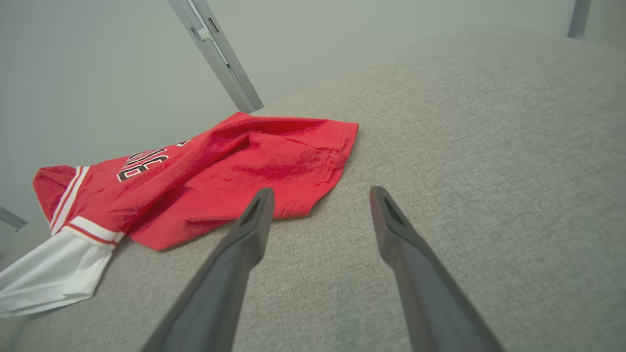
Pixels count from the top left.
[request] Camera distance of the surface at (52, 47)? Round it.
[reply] Its depth is about 22 in.
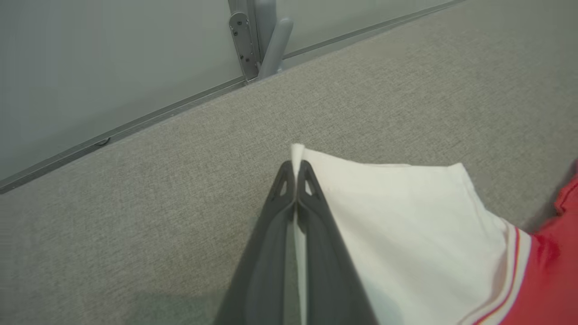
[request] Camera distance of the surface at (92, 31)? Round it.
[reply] Its depth is about 12 in.
